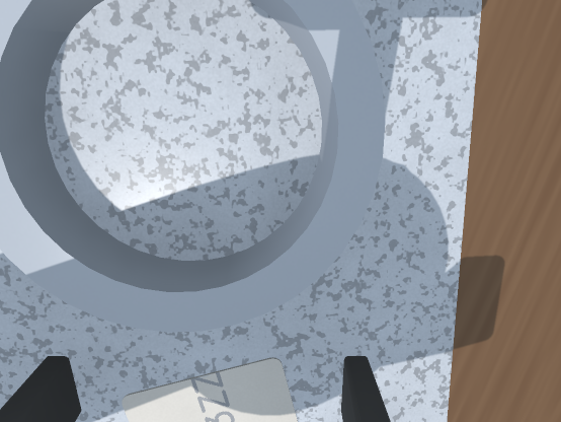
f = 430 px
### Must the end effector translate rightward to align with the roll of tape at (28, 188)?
Nope

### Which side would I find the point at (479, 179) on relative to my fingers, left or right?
Right

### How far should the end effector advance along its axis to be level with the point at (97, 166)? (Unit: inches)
0.7in

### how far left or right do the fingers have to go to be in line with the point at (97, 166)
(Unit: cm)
3.0cm left

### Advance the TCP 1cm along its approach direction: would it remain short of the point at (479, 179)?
Yep

